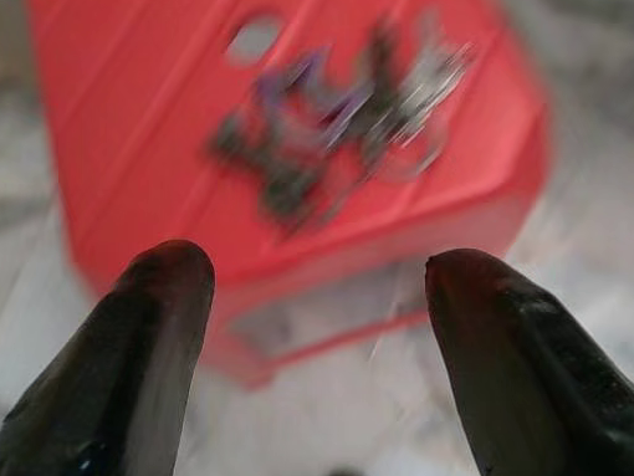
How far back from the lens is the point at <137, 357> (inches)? 2.4 in from the camera.
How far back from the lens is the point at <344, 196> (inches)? 9.9 in from the camera.
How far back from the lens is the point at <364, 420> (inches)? 25.2 in from the camera.
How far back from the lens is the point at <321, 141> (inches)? 10.1 in from the camera.
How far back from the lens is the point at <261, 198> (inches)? 10.1 in from the camera.
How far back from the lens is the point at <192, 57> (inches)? 11.2 in from the camera.
